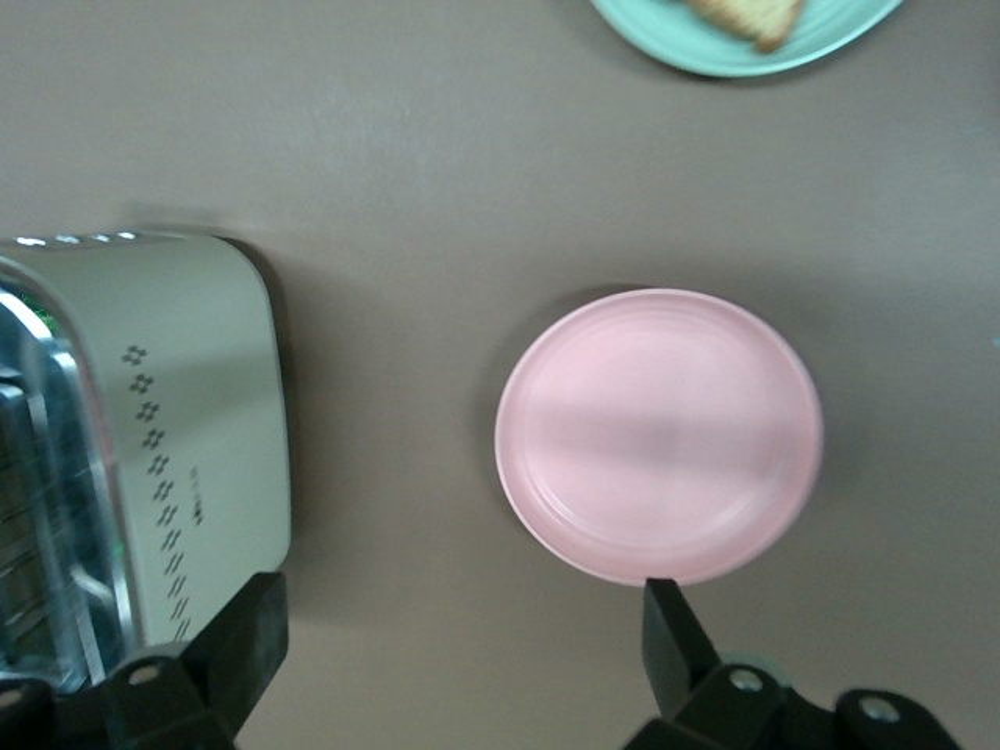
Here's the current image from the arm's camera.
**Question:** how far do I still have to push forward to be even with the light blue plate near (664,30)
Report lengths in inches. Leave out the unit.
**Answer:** 7.2

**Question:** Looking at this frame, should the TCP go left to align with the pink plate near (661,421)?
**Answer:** No

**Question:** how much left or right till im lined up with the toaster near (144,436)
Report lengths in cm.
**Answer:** left: 15.2

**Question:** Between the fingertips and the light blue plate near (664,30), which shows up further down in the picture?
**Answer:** The fingertips

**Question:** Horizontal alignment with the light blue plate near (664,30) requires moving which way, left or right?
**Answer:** right

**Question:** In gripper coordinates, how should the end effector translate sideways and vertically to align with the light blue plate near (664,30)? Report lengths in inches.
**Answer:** right: 3.8 / up: 9.4

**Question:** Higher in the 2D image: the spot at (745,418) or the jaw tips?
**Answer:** The spot at (745,418)

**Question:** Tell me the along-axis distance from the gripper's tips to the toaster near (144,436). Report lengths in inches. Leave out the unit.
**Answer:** 4.3

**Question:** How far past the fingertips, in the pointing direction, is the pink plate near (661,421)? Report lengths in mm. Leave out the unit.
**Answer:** 232

